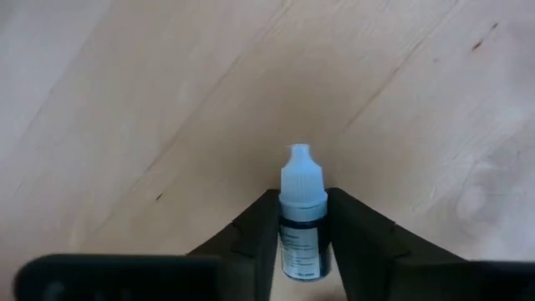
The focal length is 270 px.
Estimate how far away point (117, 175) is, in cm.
10.6
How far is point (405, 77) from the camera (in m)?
0.102
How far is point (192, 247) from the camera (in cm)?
11.2
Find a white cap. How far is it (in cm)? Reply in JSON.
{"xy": [303, 195], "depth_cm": 9.3}
